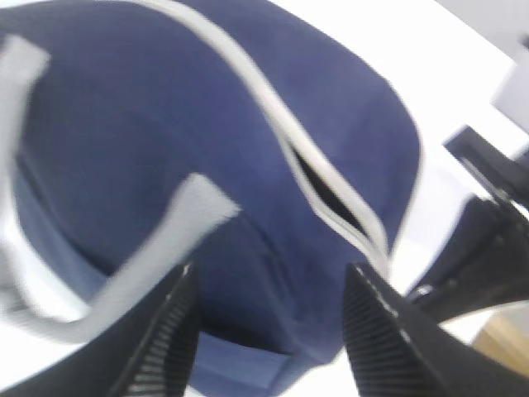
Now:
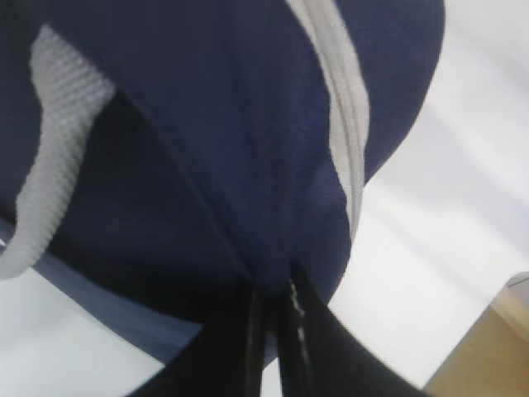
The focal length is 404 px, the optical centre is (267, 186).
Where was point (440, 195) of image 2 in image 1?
[434, 243]
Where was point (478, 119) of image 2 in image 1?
[465, 172]
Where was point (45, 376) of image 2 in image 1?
out of view
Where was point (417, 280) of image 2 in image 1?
hidden
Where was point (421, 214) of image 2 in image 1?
[418, 261]
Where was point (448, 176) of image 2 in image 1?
[440, 226]
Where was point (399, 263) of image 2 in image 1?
hidden
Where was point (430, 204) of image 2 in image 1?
[425, 252]
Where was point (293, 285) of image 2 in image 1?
on the gripper
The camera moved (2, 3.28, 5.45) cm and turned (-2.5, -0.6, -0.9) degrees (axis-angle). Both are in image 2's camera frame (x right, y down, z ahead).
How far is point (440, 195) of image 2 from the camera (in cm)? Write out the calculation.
In image 1: (434, 243)
Lens distortion: small
With the camera's turn undone = (434, 243) rotated by (2.5, 0.6, 0.9) degrees = (437, 228)
Disparity in y = 228 - 195 = 33 px
Pixels from centre = 228 - 186 = 42 px
Depth = (focal length * move down - pixels from centre * move ahead) / disparity = (404 * 3.28 - 42 * 5.45) / 33 = (1325.12 - 228.9) / 33 = 1096.22 / 33 = 33.2 cm
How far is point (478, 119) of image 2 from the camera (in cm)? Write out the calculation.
In image 1: (465, 172)
Lens distortion: small
With the camera's turn undone = (465, 172) rotated by (2.5, 0.6, 0.9) degrees = (471, 157)
Disparity in y = 157 - 119 = 38 px
Pixels from centre = 157 - 186 = -29 px
Depth = (focal length * move down - pixels from centre * move ahead) / disparity = (404 * 3.28 - (-29) * 5.45) / 38 = (1325.12 - (-158.05)) / 38 = 1483.17 / 38 = 39.0 cm
